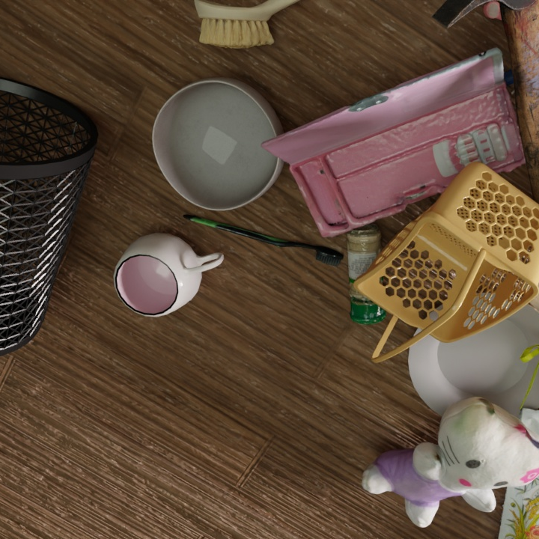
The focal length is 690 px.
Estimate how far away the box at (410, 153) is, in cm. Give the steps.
Edges: (263, 147), (501, 53)
Actual size ≈ 25.3 cm
Size in the image = sqrt((501 - 263)^2 + (147 - 53)^2) = 256 px
Distance = focal length * actual size / size in the image = 690 * 25.3 / 256 = 68.2 cm
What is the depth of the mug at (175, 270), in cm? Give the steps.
Edges: (187, 242), (131, 310)
Actual size ≈ 9.8 cm
Size in the image = sqrt((187 - 131)^2 + (310 - 242)^2) = 88 px
Distance = focal length * actual size / size in the image = 690 * 9.8 / 88 = 76.8 cm
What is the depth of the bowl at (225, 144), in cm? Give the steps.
Edges: (217, 78), (217, 211)
Actual size ≈ 13.8 cm
Size in the image = 211 - 78 = 133 px
Distance = focal length * actual size / size in the image = 690 * 13.8 / 133 = 71.6 cm
